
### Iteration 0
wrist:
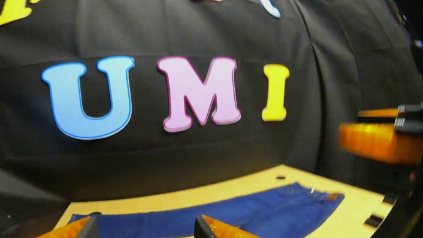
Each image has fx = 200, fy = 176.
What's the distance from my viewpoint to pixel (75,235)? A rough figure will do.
8 centimeters


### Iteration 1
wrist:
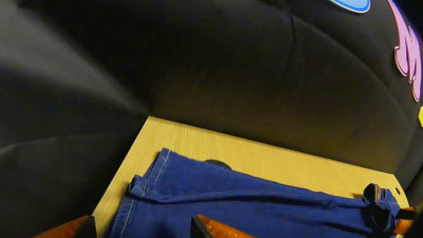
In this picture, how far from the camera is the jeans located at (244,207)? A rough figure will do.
24 centimeters


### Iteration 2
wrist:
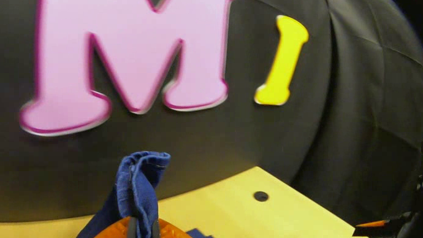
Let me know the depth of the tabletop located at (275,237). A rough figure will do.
45 centimeters

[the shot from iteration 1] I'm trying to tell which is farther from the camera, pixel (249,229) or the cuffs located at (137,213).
Pixel (249,229)

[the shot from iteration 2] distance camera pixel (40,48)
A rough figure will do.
17 centimeters

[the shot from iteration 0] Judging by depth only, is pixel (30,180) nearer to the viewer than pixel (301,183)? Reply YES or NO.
YES

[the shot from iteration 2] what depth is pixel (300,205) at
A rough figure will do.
60 centimeters

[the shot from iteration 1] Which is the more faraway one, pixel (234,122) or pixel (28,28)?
Pixel (234,122)

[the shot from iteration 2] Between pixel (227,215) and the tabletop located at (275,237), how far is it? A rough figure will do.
17 centimeters

